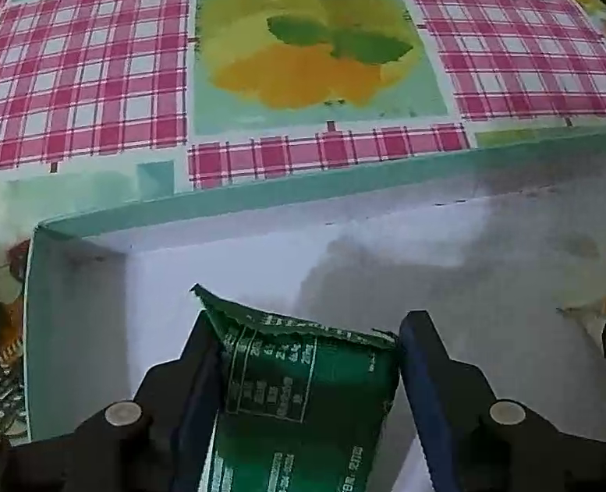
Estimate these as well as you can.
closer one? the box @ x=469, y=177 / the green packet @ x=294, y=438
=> Of the box @ x=469, y=177 and the green packet @ x=294, y=438, the one in front from the camera's view is the green packet.
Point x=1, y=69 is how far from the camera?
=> Measured from the camera, point x=1, y=69 is 20.6 cm away.
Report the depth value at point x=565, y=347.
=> Looking through the camera, point x=565, y=347 is about 16.1 cm away.
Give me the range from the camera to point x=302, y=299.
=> Looking through the camera, point x=302, y=299 is about 16.7 cm away.
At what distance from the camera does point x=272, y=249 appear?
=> Looking through the camera, point x=272, y=249 is about 17.3 cm away.
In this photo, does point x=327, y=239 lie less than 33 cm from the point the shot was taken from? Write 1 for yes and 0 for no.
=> 1
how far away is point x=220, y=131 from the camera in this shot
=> Point x=220, y=131 is at a depth of 19.4 cm.
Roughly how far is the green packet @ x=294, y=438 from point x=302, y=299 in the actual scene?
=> The segment joining the green packet @ x=294, y=438 and point x=302, y=299 has a length of 7.0 cm.
